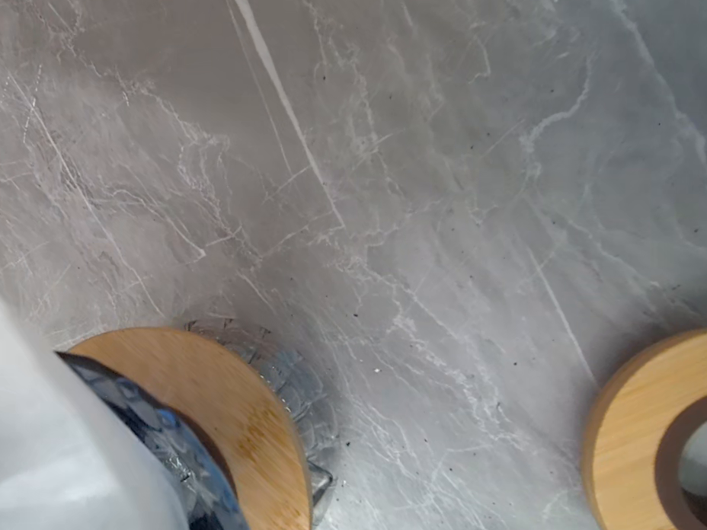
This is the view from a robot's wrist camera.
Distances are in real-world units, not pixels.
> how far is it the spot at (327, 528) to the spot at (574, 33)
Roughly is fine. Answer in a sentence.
The estimated distance from the spot at (574, 33) to the spot at (327, 528) is 23 centimeters.
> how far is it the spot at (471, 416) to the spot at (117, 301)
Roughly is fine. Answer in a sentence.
The estimated distance from the spot at (117, 301) to the spot at (471, 416) is 18 centimeters.
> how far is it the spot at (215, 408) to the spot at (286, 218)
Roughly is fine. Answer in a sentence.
The estimated distance from the spot at (286, 218) to the spot at (215, 408) is 13 centimeters.
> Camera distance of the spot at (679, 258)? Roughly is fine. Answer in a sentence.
As far as I can tell, the spot at (679, 258) is 25 centimeters from the camera.
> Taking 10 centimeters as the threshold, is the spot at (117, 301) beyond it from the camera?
yes
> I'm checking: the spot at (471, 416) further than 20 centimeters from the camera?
yes
